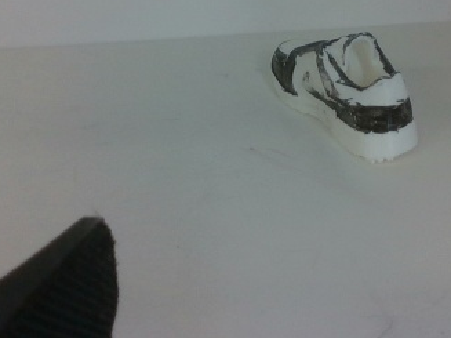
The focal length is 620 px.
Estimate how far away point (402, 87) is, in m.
0.428
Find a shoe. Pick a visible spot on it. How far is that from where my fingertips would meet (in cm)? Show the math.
Where the fingertips would meet: at (306, 257), depth ≈ 11.9 cm
Shoe: at (341, 84), depth ≈ 43.0 cm
Ahead = object depth - fingertip depth = 43.0 - 11.9 = 31.1 cm
Right of the fingertips ≈ 4.1 cm
Down from the fingertips ≈ -3.6 cm
Straight-line distance = sqrt(ahead^2 + right^2 + down^2) = sqrt(31.1^2 + 4.1^2 + (-3.6)^2) = 31.6 cm
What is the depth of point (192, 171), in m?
0.440
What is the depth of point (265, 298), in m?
0.333
